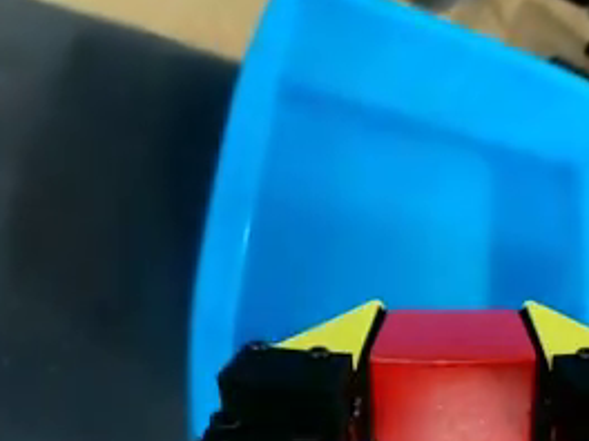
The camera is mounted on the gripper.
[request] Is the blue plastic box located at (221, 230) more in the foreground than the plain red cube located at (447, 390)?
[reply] no
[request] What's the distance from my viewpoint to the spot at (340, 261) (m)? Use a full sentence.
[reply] The distance between the lens and the spot at (340, 261) is 0.213 m.
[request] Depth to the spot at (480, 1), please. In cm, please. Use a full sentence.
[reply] From the lens, the spot at (480, 1) is about 122.8 cm away.
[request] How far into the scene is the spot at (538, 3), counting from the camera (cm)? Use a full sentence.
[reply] The camera is separated from the spot at (538, 3) by 131.0 cm.
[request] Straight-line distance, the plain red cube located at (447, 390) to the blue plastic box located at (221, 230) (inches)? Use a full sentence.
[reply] Measured in 3D, the distance from the plain red cube located at (447, 390) to the blue plastic box located at (221, 230) is 3.0 in.
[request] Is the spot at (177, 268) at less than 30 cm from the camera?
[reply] yes
